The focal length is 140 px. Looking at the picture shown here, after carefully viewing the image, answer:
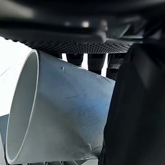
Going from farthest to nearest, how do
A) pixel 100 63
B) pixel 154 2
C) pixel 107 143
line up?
pixel 100 63 → pixel 107 143 → pixel 154 2

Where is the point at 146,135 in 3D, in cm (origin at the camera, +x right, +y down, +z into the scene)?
(2.6, 2.1, 5.6)

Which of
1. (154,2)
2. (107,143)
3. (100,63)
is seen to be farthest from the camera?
(100,63)

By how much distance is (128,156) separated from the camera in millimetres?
62

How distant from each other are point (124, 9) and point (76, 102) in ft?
0.177

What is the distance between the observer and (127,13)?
5.0 centimetres

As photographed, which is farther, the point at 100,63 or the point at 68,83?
the point at 100,63

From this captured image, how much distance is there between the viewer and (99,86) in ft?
0.325

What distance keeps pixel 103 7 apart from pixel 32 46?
0.049 meters

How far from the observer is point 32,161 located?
8.2 cm

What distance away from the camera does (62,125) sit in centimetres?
8.1

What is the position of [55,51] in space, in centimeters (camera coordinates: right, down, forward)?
(-1.7, -2.0, 9.2)

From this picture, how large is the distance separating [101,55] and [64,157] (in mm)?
78

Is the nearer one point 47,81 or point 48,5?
point 48,5

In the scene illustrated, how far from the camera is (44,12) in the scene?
0.051 m

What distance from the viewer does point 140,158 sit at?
0.059 m

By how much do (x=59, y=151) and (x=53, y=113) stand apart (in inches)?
1.02

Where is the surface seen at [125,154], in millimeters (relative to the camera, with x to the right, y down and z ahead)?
(19, 33, 63)

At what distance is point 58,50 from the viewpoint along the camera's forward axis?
9.0 centimetres

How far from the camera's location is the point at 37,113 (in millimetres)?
74

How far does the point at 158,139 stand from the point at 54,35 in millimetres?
59

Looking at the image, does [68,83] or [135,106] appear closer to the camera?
[135,106]
